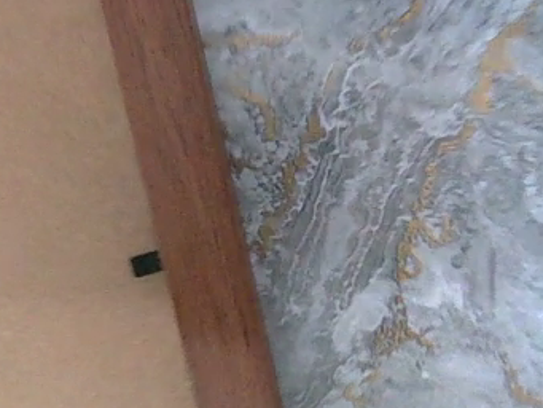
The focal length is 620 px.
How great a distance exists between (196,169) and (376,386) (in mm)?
58

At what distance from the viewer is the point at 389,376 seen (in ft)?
0.426

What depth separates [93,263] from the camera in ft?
0.419

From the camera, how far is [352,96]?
0.411ft

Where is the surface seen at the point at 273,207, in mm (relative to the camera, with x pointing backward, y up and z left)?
(-127, -1, 0)

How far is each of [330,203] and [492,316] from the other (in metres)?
0.040

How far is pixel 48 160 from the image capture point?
0.125 m

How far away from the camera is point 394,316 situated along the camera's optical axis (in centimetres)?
12.9

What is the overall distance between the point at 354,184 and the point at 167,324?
0.158 feet

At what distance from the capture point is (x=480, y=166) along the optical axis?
0.414 ft

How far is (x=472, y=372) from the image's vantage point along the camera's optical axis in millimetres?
130

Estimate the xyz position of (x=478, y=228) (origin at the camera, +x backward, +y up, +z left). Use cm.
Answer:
(-12.7, -0.5, -4.1)

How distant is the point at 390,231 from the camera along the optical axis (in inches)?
5.01

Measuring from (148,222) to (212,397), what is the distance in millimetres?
38

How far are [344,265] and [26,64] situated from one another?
7.7 cm

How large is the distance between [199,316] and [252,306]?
0.035 feet

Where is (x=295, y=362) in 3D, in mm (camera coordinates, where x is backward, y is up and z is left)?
(-130, -33, -5)

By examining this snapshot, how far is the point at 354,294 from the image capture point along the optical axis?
5.06 inches
